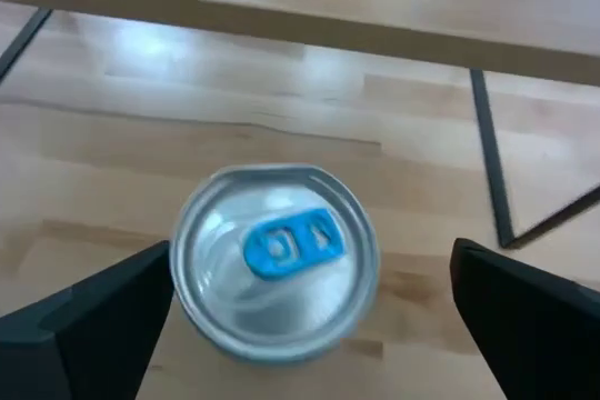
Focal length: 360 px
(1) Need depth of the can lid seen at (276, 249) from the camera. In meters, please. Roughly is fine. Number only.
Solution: 0.10
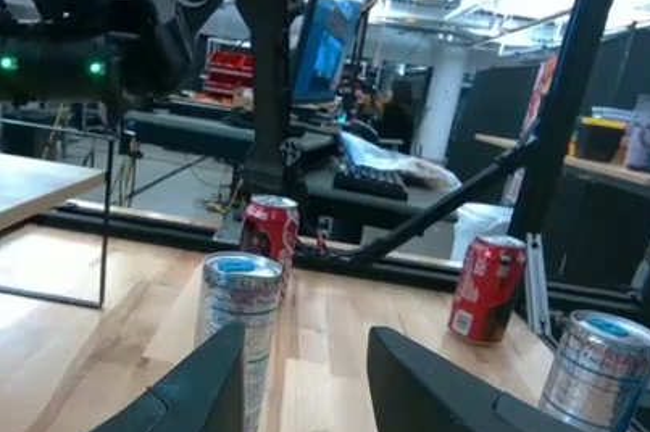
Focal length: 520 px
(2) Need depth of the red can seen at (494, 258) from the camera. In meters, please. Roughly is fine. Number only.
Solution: 0.57
